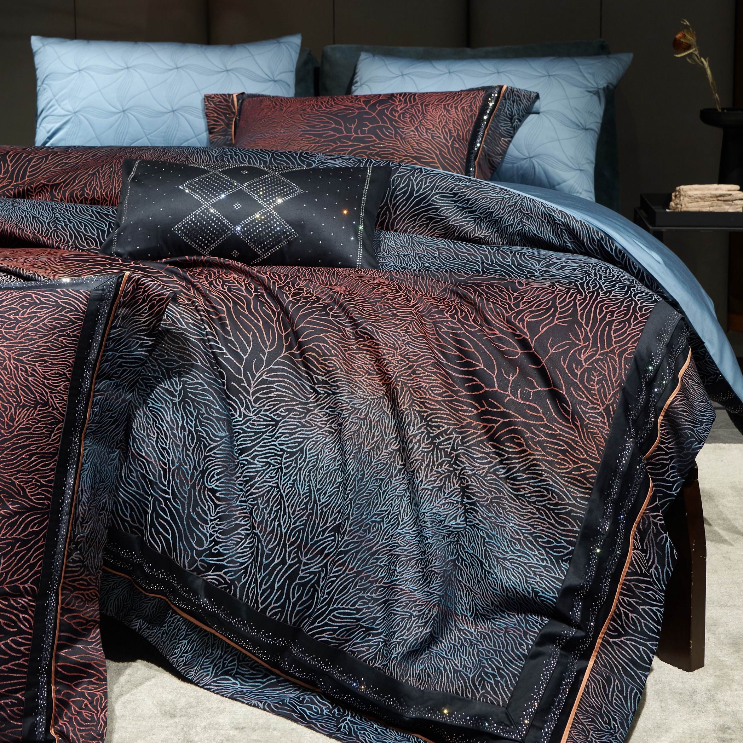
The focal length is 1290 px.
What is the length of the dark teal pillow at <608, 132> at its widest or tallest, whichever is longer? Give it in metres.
Approx. 0.81 meters.
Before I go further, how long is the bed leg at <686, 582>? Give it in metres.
Approx. 0.32 meters.
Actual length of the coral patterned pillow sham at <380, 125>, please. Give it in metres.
Approx. 0.66 meters.
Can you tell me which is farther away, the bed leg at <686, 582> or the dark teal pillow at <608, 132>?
The dark teal pillow.
